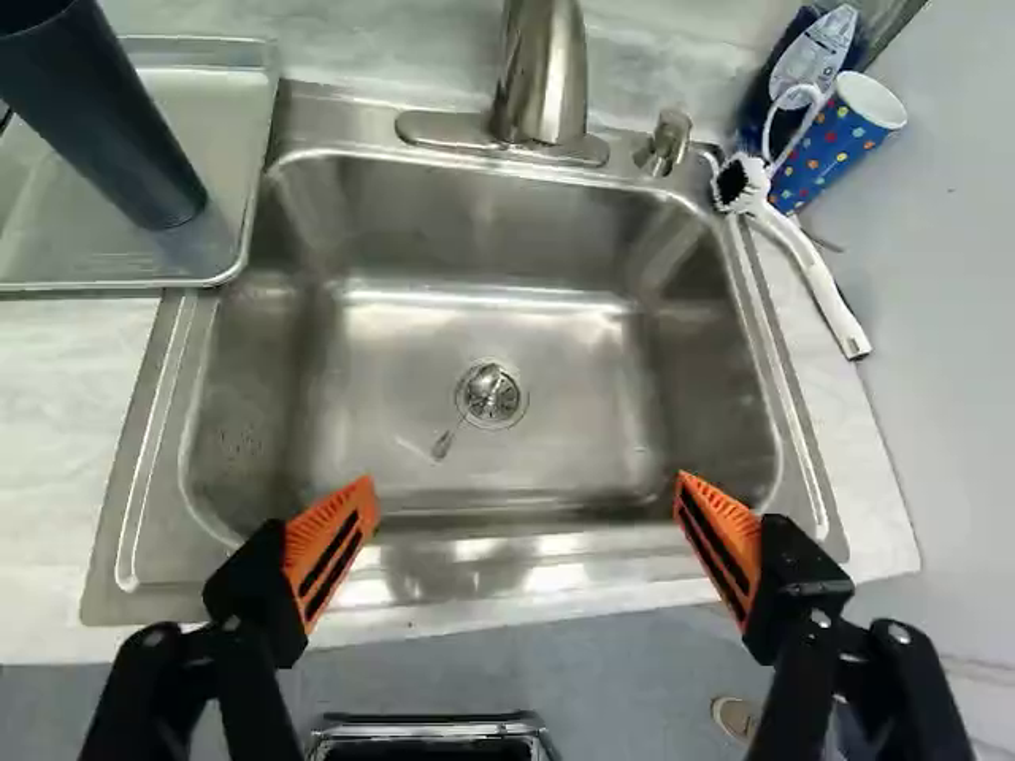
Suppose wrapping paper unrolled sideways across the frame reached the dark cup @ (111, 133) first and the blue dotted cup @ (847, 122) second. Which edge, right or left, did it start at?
Left.
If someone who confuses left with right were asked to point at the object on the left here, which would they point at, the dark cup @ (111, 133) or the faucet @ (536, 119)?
The faucet.
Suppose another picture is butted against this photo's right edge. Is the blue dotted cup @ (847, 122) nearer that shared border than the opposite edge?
Yes.
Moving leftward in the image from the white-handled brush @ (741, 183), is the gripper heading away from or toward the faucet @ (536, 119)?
Toward.
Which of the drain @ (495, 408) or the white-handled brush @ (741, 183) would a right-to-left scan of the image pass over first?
The white-handled brush.
